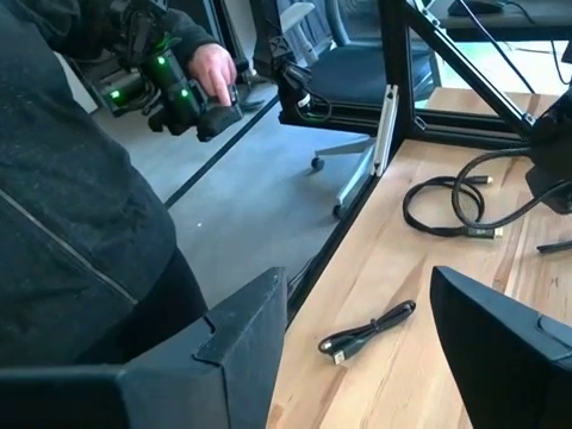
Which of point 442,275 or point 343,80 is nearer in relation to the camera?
point 442,275

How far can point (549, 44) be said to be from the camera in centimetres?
76.8

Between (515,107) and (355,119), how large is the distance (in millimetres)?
297

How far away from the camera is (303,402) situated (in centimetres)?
42.4

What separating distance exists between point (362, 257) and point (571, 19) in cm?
68.7

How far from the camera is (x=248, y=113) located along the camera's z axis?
2.831 meters

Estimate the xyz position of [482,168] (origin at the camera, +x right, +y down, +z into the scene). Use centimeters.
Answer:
(31.4, -7.4, 58.7)

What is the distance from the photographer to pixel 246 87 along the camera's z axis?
10.394 ft

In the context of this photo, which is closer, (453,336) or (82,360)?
(453,336)

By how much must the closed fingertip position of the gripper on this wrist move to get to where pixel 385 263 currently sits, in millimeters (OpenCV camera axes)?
(114, 49, 409)

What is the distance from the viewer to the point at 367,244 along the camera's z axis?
54.9 cm

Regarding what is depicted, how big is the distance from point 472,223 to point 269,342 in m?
0.476

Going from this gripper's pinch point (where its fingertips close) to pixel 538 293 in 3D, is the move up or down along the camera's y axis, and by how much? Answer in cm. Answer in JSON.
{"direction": "down", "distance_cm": 7.5}

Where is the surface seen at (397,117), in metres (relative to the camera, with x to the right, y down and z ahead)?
(0.198, -0.172, 0.665)

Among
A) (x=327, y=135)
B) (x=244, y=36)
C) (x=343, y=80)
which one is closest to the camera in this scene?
(x=343, y=80)

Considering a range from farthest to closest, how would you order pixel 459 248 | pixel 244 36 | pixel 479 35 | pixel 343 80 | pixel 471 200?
1. pixel 244 36
2. pixel 343 80
3. pixel 479 35
4. pixel 471 200
5. pixel 459 248

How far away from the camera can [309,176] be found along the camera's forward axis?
207.3 cm

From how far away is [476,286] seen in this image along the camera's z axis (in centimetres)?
8.6

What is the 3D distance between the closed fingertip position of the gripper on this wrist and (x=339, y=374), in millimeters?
365

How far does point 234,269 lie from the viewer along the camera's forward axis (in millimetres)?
1769

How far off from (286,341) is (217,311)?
1.397 feet

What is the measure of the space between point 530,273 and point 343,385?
0.264m

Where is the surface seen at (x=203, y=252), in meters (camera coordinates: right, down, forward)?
(-0.391, 0.181, 1.911)

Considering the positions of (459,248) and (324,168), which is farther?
(324,168)

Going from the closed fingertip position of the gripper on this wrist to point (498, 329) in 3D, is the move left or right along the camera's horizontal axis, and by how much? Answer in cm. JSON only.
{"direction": "right", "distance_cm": 1.7}

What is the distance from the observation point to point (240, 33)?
2877 mm

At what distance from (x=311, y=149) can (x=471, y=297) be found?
2.204m
